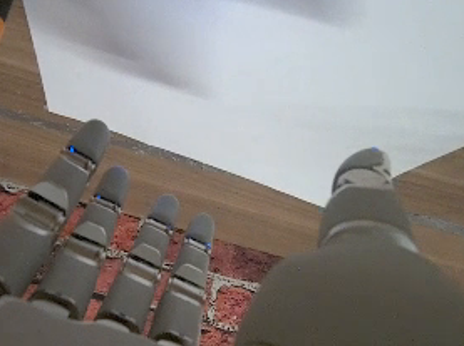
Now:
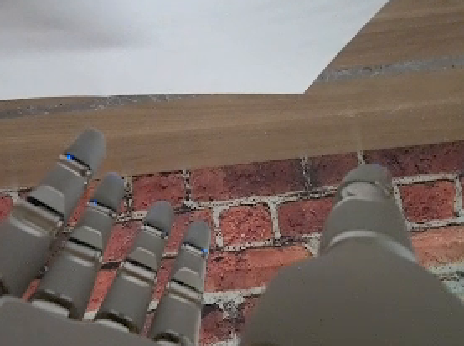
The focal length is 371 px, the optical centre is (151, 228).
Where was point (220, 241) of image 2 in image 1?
[211, 314]
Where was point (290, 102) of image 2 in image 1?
[312, 211]
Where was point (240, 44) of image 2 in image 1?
[283, 146]
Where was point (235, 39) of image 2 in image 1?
[279, 140]
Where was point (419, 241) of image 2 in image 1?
out of view
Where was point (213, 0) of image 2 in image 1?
[269, 102]
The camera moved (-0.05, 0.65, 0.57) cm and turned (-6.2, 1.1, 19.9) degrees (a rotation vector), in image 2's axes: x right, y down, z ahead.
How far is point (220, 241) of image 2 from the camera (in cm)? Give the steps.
Match in image 1: (211, 314)
Lens distortion: small, but non-square pixels can throw off triangulation
Depth by eye ≈ 58.1 cm
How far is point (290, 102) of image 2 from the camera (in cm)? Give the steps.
Match in image 1: (312, 211)
Lens distortion: small, but non-square pixels can throw off triangulation
Depth by eye ≈ 38.0 cm
